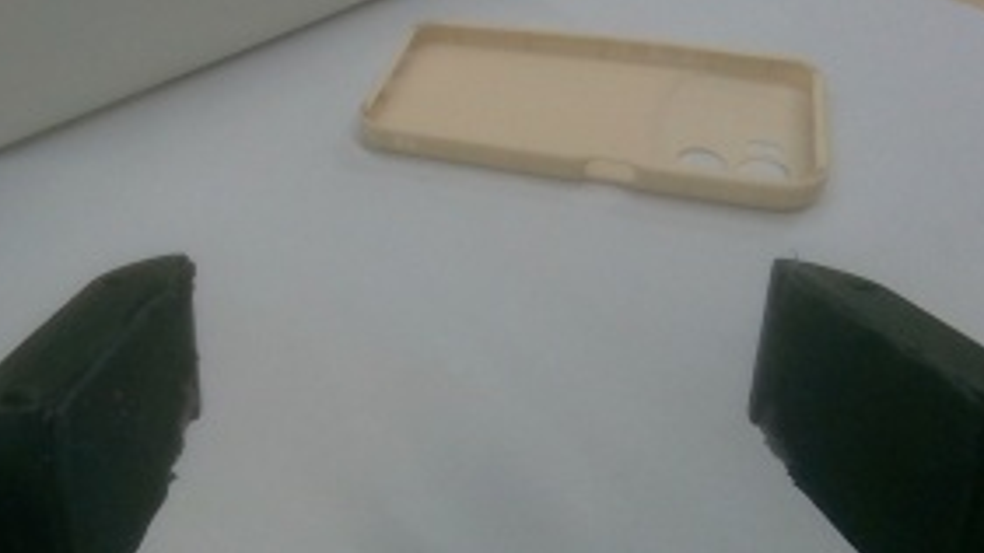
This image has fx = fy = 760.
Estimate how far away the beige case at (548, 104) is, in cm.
28.9
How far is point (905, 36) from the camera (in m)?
0.32
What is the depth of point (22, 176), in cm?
29.6
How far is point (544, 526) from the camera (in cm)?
18.7
